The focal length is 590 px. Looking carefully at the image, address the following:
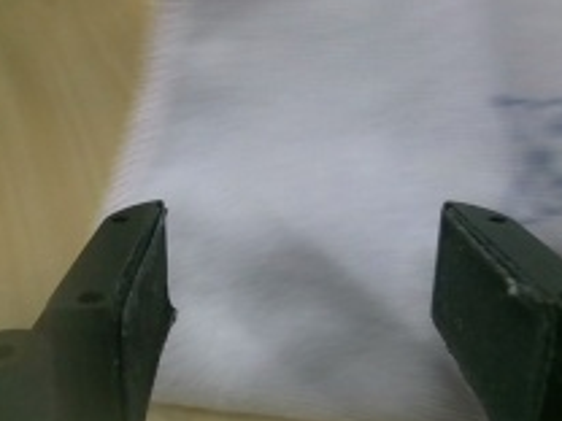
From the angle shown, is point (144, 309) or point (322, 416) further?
point (322, 416)

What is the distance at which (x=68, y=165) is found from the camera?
0.677 ft

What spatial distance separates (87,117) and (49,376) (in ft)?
0.573

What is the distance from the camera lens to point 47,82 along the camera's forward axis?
242mm

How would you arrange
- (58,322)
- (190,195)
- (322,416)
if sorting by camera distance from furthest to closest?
(190,195)
(322,416)
(58,322)

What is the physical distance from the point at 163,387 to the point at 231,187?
0.062 m

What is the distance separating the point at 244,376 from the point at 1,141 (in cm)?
15.0

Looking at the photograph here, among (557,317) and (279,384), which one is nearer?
(557,317)

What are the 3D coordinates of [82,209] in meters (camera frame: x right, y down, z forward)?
(-0.066, 0.000, 0.191)

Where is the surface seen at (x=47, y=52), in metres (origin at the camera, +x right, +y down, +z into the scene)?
(-0.104, -0.070, 0.255)

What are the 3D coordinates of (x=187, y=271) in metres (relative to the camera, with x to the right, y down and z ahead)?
(-0.026, 0.017, 0.164)

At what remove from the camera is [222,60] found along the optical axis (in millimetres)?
214

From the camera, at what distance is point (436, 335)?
136 millimetres

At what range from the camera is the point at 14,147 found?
8.77 inches

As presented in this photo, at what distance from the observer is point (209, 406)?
0.142m

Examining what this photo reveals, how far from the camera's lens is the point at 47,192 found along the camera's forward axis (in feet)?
0.661

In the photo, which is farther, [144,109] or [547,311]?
[144,109]

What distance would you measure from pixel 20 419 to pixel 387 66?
0.160 metres

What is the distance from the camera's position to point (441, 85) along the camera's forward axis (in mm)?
176

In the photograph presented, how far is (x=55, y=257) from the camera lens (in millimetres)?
182

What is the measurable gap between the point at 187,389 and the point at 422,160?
0.087m

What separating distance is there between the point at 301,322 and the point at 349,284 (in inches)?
0.60

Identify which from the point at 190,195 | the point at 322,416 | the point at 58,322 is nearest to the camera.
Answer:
the point at 58,322
